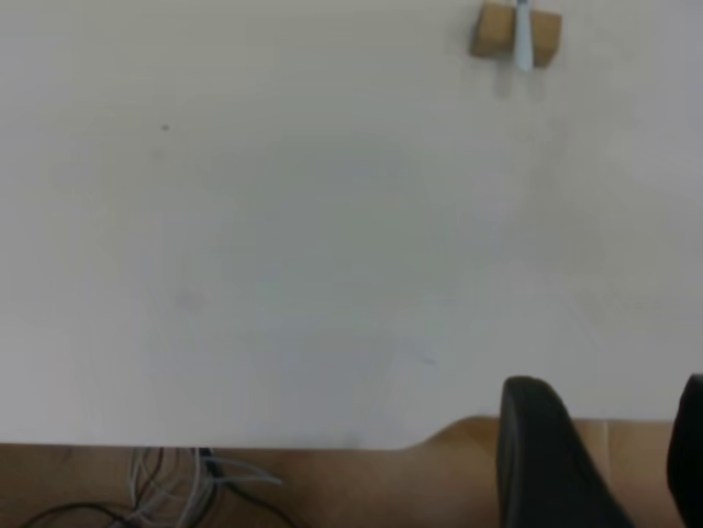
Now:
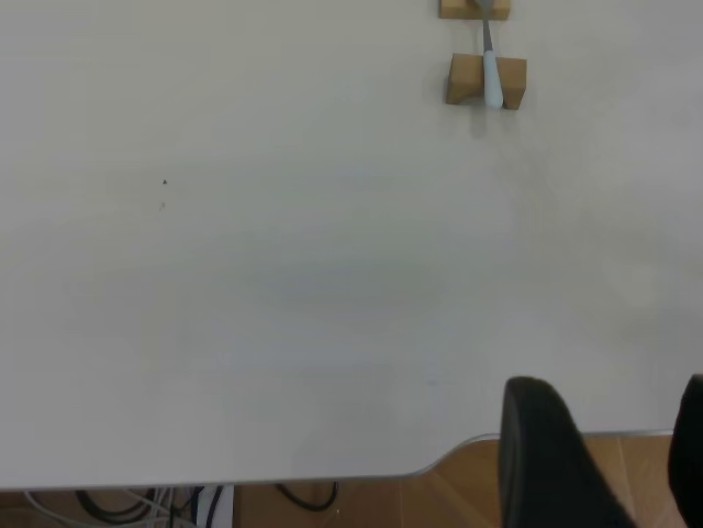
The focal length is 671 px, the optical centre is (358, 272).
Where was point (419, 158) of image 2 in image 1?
[436, 117]
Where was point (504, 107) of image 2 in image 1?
[533, 66]
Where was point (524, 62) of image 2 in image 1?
[559, 18]
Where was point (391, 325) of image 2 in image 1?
[393, 296]
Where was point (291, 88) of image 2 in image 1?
[305, 24]
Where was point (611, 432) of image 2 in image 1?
[601, 421]
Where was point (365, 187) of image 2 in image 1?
[377, 145]
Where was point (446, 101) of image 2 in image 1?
[471, 52]
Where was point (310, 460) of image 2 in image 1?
[303, 428]
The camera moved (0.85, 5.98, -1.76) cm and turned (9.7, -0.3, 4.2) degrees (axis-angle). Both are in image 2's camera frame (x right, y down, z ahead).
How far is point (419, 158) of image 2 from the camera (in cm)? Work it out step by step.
In image 1: (436, 117)
Lens distortion: small
Corrected for the turn = (436, 117) rotated by (-9.7, 0.3, -4.2) degrees = (430, 228)
Disparity in y = 228 − 158 = 70 px
Pixels from centre = 228 − 272 = -44 px
Depth = (focal length × move down − pixels from centre × move ahead) / disparity = (671 × 5.98 − (-44) × (-1.76)) / 70 = (4012.58 − 77.44) / 70 = 3935.14 / 70 = 56.2 cm
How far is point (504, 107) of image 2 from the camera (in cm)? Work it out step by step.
In image 1: (533, 66)
Lens distortion: small
Corrected for the turn = (533, 66) rotated by (-9.7, 0.3, -4.2) degrees = (519, 173)
Disparity in y = 173 − 107 = 66 px
Pixels from centre = 173 − 272 = -99 px
Depth = (focal length × move down − pixels from centre × move ahead) / disparity = (671 × 5.98 − (-99) × (-1.76)) / 66 = (4012.58 − 174.24) / 66 = 3838.34 / 66 = 58.2 cm
